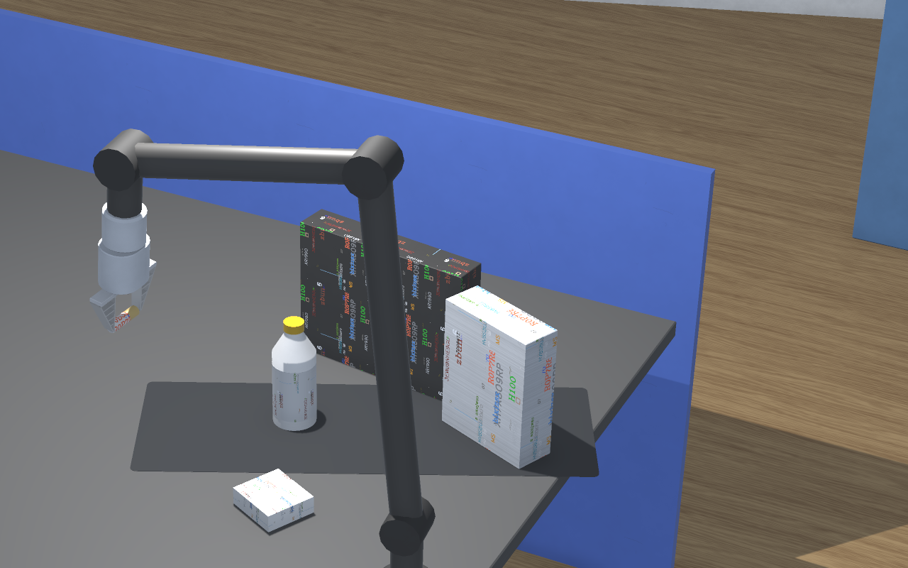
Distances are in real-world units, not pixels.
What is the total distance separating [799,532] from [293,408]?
4.120 feet

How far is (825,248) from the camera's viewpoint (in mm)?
4773

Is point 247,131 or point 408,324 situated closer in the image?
point 408,324

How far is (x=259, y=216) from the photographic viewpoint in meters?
3.533

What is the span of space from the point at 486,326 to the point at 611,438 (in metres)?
0.747

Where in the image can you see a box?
(273, 500)

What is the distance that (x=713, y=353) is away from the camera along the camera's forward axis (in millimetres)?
4342

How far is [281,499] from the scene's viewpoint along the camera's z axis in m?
2.763

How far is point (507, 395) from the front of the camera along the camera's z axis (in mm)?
2854

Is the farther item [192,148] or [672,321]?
[672,321]

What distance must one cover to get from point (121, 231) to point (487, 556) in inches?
26.31

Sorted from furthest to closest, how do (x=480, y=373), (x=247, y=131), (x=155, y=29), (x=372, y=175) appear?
1. (x=155, y=29)
2. (x=247, y=131)
3. (x=480, y=373)
4. (x=372, y=175)

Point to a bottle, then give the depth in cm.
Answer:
(294, 378), 291.3 cm

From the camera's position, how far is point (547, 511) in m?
3.654

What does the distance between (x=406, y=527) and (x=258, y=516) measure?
0.294 metres

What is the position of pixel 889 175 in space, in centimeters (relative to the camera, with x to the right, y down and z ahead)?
(100.6, -25.0, 470.5)

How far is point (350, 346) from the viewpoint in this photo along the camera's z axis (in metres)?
3.099

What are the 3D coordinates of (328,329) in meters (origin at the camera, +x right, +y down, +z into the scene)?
(-0.192, 0.070, 3.110)

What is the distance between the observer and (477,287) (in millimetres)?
2922
